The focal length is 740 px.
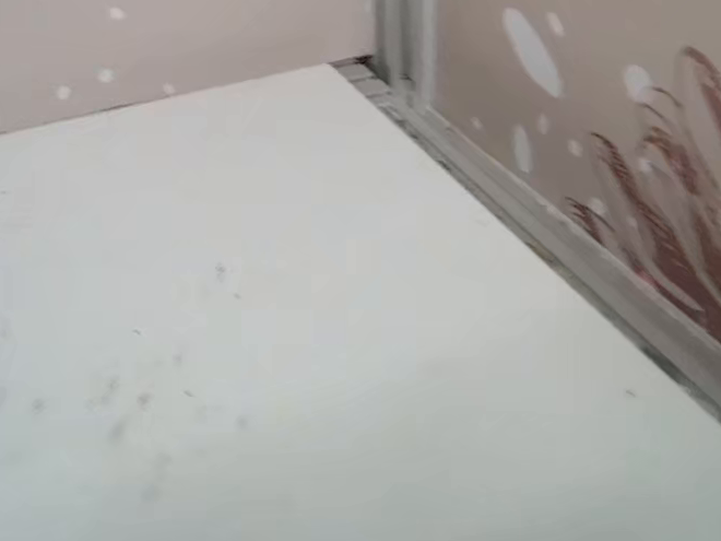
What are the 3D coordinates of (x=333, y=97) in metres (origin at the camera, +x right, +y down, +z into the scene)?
(-0.018, -0.109, 0.480)

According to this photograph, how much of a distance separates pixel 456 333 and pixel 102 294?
158 mm

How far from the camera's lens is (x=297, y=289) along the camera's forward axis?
0.333 meters

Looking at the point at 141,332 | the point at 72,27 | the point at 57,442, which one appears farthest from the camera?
the point at 72,27

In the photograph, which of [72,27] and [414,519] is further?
[72,27]

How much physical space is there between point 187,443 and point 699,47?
0.863ft

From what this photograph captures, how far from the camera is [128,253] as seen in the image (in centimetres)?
35.7

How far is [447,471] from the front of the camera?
0.850 feet

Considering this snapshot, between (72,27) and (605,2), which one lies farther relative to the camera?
(72,27)

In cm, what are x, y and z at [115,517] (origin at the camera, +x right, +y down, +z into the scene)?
(-7.9, 7.3, 25.0)

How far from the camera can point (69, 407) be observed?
285 mm

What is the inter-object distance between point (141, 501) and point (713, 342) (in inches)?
10.65

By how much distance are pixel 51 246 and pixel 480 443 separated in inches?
8.86

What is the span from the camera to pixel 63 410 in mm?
284

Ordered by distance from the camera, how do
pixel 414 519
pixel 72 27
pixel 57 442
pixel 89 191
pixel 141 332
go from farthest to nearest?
pixel 72 27
pixel 89 191
pixel 141 332
pixel 57 442
pixel 414 519

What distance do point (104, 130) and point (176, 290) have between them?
0.543 feet

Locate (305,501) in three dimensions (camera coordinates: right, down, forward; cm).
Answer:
(-1.8, 6.9, 25.2)

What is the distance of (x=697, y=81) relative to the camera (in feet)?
1.062

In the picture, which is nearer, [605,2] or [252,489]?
[252,489]

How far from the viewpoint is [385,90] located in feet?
1.788

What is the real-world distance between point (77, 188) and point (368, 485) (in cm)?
24.1

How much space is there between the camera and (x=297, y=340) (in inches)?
12.16

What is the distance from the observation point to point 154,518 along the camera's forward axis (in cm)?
24.9
